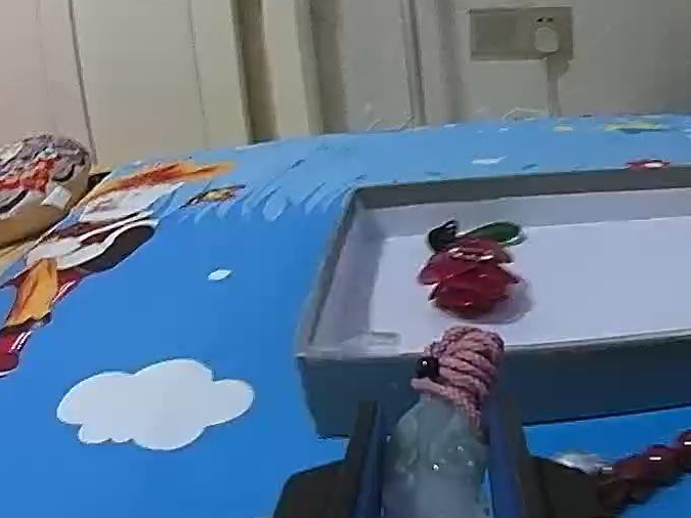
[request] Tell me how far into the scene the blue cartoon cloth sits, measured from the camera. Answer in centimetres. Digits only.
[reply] 22.5
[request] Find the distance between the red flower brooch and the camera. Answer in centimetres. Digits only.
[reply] 26.2
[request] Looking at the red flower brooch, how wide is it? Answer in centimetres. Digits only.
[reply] 3.8
